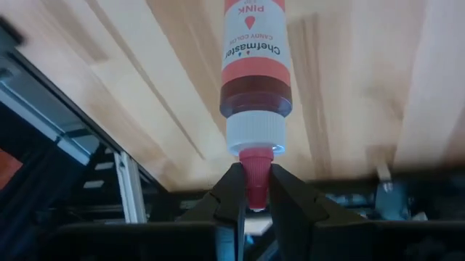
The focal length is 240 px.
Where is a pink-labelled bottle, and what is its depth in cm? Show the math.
Pixel: (256, 106)
Endpoints: (220, 104), (291, 104)
Apparent span = 291 - 220 = 71 px
True span: about 3.3 cm
Depth = focal length * true span / apparent span = 240 * 3.3 / 71 = 11.2 cm
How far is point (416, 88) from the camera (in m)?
0.192
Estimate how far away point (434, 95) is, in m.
0.195
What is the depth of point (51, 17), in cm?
18.5
